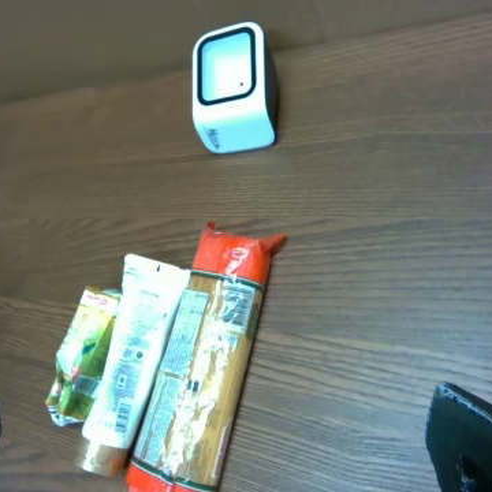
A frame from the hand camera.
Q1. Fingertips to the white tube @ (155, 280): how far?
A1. ~376 mm

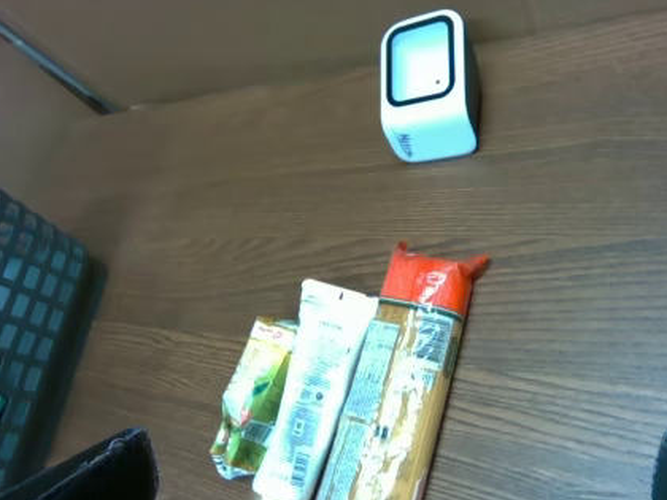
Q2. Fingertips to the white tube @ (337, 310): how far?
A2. ~377 mm

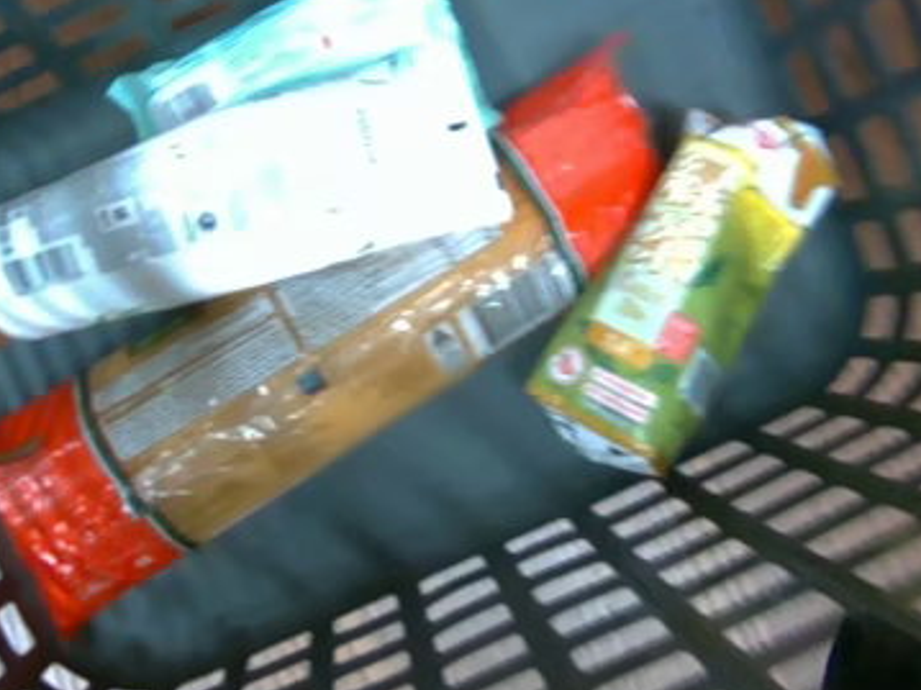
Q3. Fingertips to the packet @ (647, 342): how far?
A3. ~219 mm

